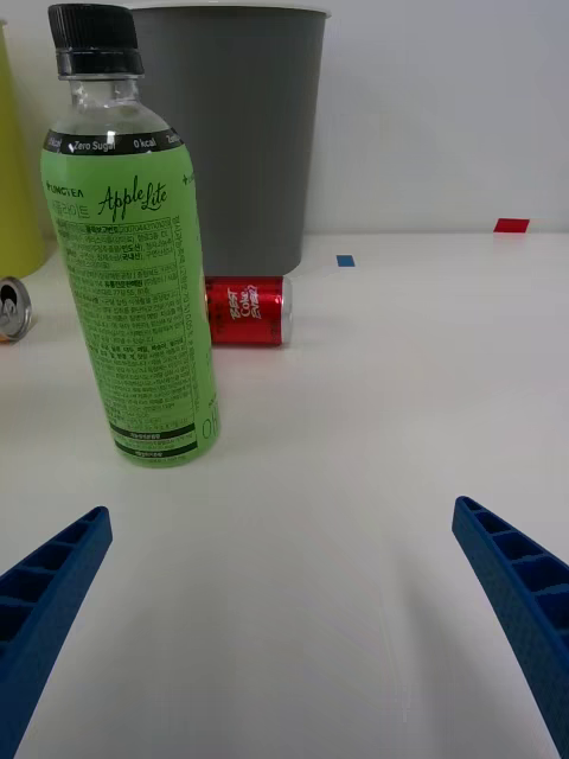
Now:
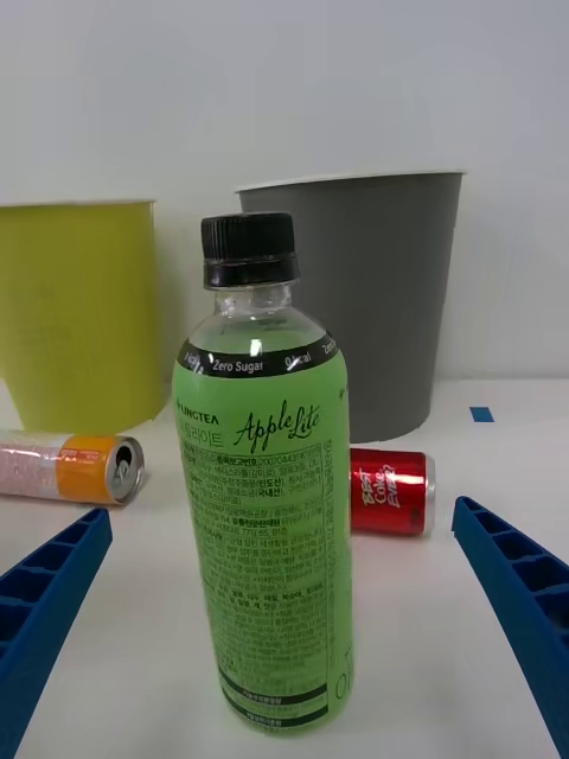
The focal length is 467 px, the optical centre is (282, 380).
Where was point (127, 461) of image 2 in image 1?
[13, 301]
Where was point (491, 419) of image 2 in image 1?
[353, 264]
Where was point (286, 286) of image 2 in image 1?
[133, 81]
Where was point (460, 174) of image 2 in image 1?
[323, 15]
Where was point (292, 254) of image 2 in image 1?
[135, 50]
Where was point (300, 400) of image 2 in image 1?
[149, 177]
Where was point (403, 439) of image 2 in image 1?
hidden
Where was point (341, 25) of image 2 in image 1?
out of view
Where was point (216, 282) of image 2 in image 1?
[68, 71]
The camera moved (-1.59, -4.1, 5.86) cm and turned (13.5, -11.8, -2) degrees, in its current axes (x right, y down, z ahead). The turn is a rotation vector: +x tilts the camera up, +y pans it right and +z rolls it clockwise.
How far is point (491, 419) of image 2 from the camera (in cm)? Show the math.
Same point in image 1: (353, 264)
Lens distortion: small
Corrected for the turn = (353, 264) rotated by (-13.5, 11.8, 2) degrees = (455, 378)
Parallax in y = 378 - 419 = -41 px
Pixels from centre = 378 - 380 = -2 px
Depth = (focal length * move down - pixels from centre * move ahead) / parallax = (467 * (-4.1) - (-2) * 5.86) / (-41) = (-1914.7 - (-11.72)) / (-41) = -1902.98 / (-41) = 46.4 cm
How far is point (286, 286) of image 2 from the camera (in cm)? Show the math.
Same point in image 1: (133, 81)
Lens distortion: small
Corrected for the turn = (133, 81) rotated by (-13.5, 11.8, 2) degrees = (251, 223)
Parallax in y = 223 - 286 = -63 px
Pixels from centre = 223 - 380 = -157 px
Depth = (focal length * move down - pixels from centre * move ahead) / parallax = (467 * (-4.1) - (-157) * 5.86) / (-63) = (-1914.7 - (-920.02)) / (-63) = -994.68 / (-63) = 15.8 cm
